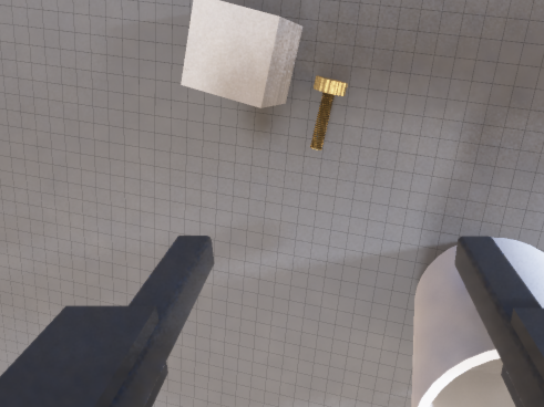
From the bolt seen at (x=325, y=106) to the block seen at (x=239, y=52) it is 4 centimeters.
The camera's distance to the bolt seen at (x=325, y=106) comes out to 20 centimeters.
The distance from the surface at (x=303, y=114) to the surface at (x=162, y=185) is 9 centimeters.
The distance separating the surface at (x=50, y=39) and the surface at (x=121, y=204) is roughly 9 centimeters.
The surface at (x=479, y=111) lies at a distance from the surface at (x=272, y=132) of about 9 centimeters.
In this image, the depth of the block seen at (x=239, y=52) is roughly 18 centimeters.
